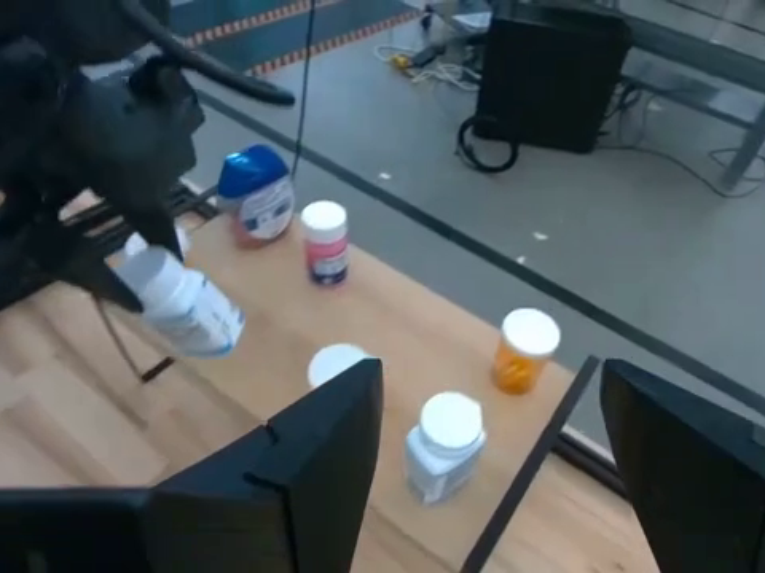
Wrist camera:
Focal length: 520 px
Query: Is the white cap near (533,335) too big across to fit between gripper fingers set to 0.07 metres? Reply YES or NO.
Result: NO
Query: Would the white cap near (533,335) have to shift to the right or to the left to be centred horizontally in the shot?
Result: Left
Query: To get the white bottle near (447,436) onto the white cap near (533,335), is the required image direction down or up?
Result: Up
